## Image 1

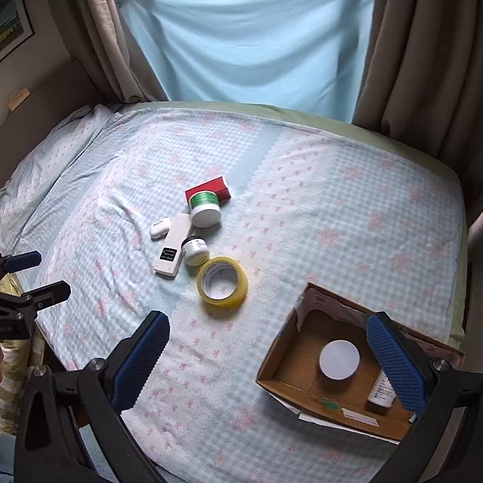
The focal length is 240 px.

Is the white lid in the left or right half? right
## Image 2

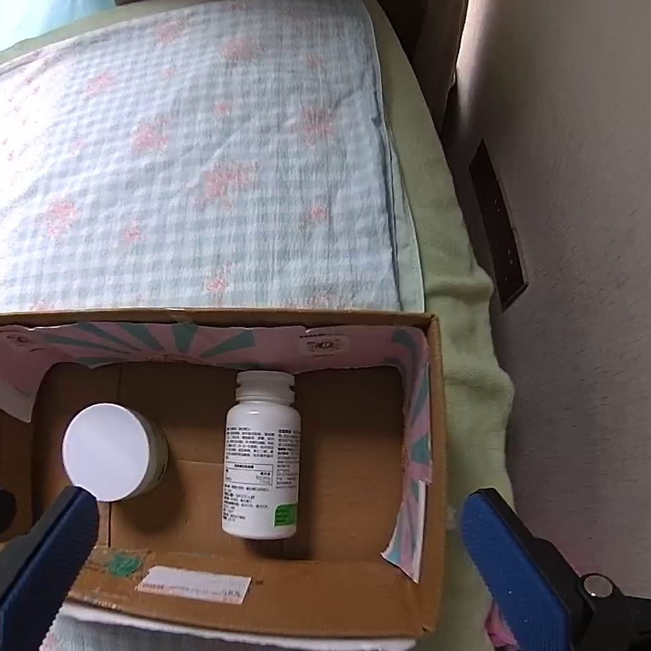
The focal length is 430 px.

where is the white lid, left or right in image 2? left
